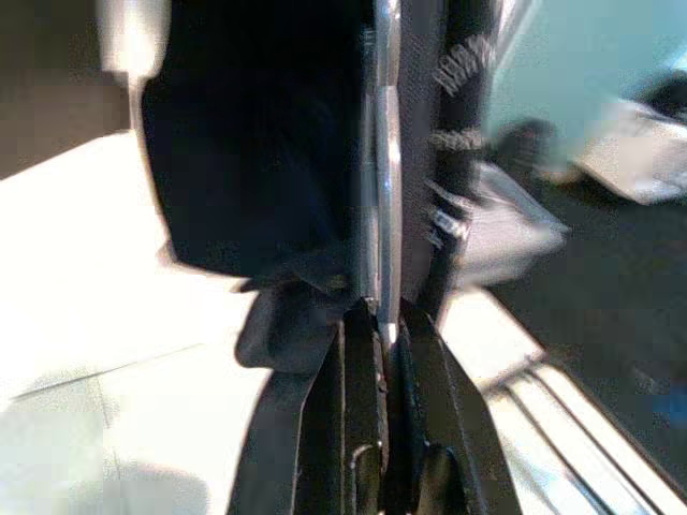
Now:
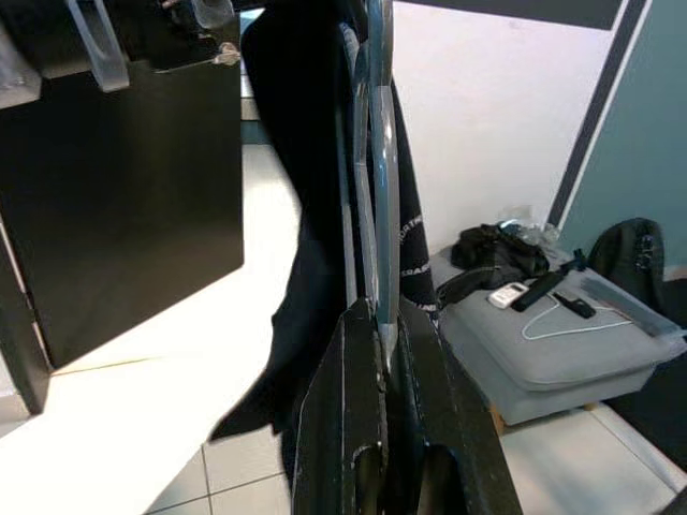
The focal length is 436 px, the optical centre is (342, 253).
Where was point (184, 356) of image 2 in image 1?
[54, 228]
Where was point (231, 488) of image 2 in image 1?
[118, 366]
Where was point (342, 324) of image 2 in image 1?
on the gripper
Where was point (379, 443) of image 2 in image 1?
on the gripper
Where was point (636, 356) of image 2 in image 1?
[520, 247]
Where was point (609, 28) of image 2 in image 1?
out of view
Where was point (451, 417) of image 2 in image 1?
on the gripper
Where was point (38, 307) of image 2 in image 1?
out of view
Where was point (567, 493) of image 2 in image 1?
hidden
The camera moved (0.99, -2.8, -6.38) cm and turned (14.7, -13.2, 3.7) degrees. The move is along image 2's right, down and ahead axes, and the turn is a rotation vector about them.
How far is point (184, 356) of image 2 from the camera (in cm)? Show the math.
Same point in image 1: (54, 228)
Lens distortion: small
With the camera's turn undone = (54, 228) rotated by (-14.7, 13.2, -3.7) degrees = (179, 352)
Disparity in x = 179 - 184 = -5 px, too small to triangulate
Depth by eye: about 123.9 cm
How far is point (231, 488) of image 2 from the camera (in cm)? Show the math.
Same point in image 1: (118, 366)
Lens distortion: small
With the camera's turn undone = (118, 366) rotated by (-14.7, 13.2, -3.7) degrees = (229, 493)
Disparity in y = 493 - 488 = 5 px, too small to triangulate
Depth by eye: about 96.8 cm
